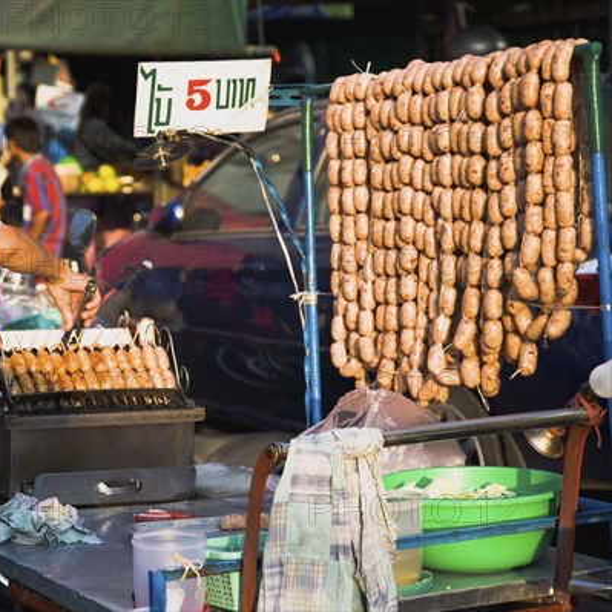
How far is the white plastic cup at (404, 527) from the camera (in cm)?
360.2
